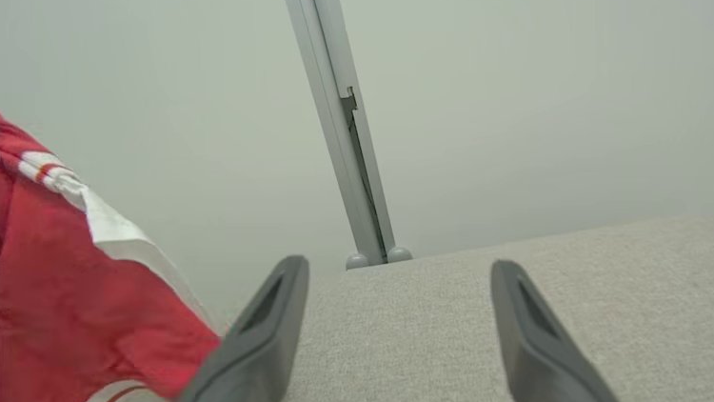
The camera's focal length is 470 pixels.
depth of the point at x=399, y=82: 25 in
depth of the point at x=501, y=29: 23 in
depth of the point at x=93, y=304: 9 in
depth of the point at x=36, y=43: 27 in
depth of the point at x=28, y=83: 28 in
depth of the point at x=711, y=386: 8 in
